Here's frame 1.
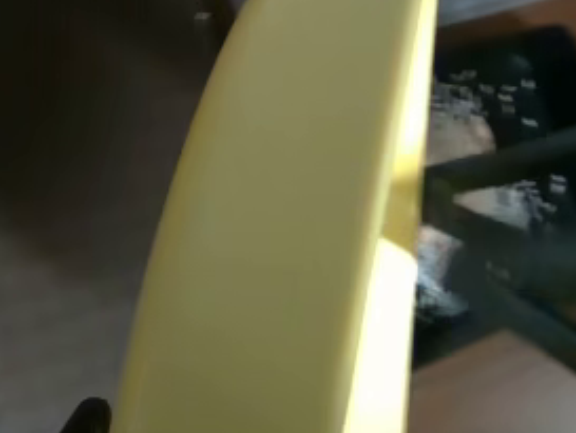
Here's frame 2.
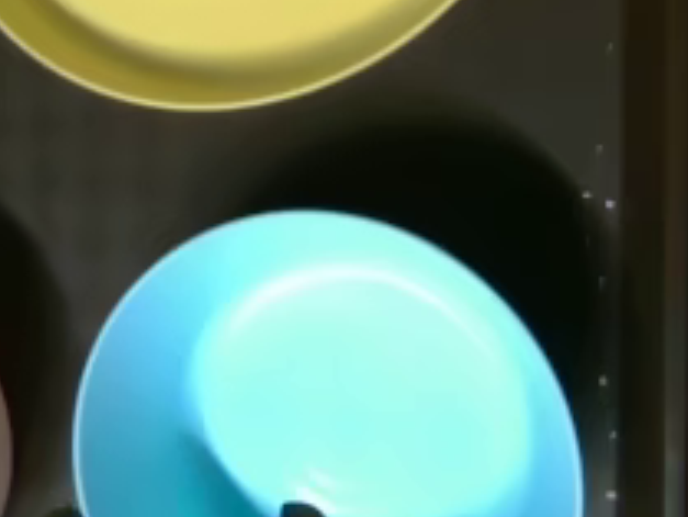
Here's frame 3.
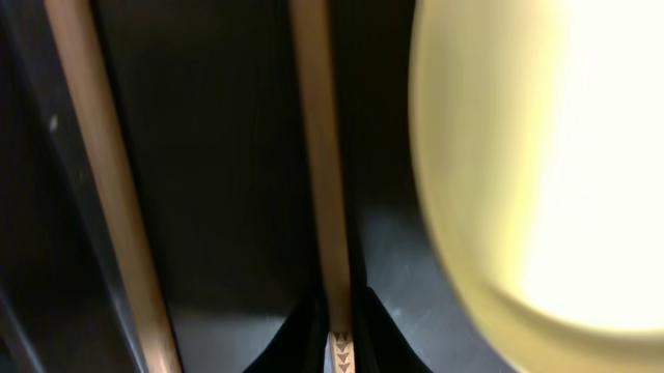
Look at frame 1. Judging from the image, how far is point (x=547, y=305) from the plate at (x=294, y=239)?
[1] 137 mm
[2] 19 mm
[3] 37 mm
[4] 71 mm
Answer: 1
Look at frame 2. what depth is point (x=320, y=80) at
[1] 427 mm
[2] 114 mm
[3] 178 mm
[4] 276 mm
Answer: 4
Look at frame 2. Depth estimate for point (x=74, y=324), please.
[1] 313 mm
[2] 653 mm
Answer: 1
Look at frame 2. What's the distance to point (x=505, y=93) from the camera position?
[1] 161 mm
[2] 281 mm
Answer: 2
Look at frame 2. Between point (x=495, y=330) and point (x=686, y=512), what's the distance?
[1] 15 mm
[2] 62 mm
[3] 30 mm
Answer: 2
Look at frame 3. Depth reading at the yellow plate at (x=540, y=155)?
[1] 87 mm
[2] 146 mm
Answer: 1
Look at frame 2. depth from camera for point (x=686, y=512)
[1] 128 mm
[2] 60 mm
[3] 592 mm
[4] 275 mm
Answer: 4
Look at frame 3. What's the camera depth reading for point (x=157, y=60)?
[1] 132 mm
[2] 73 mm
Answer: 2
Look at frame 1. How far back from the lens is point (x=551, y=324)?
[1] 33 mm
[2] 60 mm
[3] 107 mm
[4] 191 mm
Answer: 4
